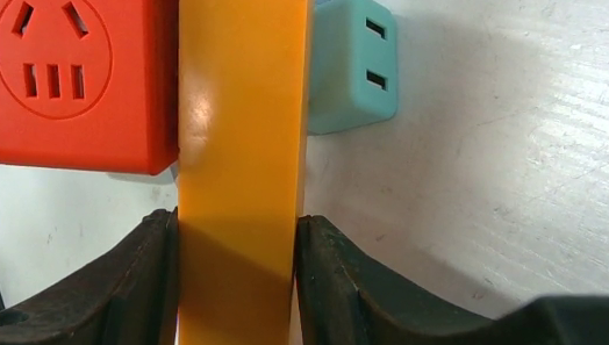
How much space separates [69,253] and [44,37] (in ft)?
0.95

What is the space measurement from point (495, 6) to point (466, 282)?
8.3 centimetres

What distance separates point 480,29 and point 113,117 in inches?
4.43

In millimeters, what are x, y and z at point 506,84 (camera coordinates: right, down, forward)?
(58, -26, 152)

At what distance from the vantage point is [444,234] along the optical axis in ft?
0.52

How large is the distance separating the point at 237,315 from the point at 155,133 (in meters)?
0.05

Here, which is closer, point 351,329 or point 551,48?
point 351,329

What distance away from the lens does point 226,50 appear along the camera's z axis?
0.11 m

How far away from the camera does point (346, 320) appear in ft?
0.27

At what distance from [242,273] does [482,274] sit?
0.07 m

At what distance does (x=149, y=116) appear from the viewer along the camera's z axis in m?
0.11

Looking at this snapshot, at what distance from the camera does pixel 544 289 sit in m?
0.14

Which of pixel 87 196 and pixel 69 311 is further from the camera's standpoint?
pixel 87 196

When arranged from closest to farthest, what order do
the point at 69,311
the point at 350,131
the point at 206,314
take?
the point at 69,311, the point at 206,314, the point at 350,131

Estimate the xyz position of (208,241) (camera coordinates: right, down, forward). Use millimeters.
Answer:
(-25, 17, 128)

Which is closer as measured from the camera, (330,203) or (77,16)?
(77,16)

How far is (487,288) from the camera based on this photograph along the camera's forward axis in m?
0.15

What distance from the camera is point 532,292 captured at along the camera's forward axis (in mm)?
141

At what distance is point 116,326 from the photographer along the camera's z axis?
75 mm

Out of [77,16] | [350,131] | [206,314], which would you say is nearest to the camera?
[77,16]

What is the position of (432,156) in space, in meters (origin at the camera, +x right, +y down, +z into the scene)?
(0.040, -0.005, 0.165)

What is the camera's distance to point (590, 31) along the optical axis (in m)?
0.14

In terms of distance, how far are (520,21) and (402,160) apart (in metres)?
0.05
